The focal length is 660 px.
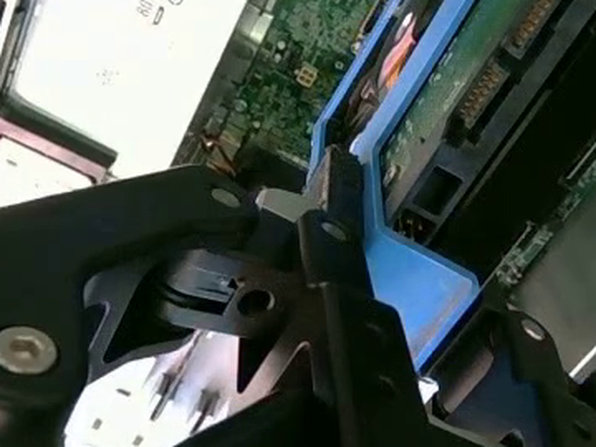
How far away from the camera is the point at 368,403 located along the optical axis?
77 mm

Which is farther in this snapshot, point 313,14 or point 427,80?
point 313,14

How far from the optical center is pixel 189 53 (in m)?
0.288

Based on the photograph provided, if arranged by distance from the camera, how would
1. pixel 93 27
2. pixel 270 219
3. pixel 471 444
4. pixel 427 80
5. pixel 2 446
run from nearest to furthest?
pixel 2 446, pixel 471 444, pixel 270 219, pixel 427 80, pixel 93 27

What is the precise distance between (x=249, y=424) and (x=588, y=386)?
0.069 metres

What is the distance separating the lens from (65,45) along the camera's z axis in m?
0.291

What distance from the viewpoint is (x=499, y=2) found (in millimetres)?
138

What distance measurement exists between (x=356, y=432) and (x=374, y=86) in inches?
6.10

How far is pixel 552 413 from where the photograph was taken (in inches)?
3.65

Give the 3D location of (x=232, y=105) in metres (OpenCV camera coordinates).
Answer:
(-0.042, -0.078, 0.444)

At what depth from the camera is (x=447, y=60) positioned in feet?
0.502

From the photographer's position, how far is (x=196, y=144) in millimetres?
394

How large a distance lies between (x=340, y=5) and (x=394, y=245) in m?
0.310

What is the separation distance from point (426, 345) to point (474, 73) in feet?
0.188

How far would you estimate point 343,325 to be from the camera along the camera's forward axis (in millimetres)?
88

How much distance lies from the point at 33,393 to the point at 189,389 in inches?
20.44

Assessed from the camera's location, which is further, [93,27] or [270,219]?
[93,27]

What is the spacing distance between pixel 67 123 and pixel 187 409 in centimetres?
33.9

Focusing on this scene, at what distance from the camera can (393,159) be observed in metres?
0.158

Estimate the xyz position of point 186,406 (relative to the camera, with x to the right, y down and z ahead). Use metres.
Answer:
(-0.097, 0.160, 0.573)

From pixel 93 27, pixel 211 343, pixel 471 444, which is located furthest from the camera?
pixel 211 343

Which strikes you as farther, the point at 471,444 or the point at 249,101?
the point at 249,101

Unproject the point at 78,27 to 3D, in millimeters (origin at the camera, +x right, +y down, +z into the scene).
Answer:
(-91, -82, 287)
